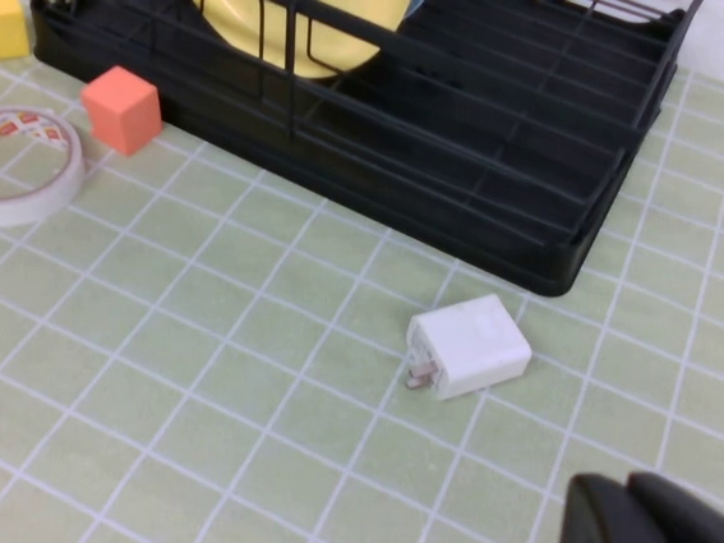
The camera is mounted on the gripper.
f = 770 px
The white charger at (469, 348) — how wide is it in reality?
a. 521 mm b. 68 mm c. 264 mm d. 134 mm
b. 68 mm
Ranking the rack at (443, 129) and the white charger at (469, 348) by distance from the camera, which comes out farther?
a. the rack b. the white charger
a. the rack
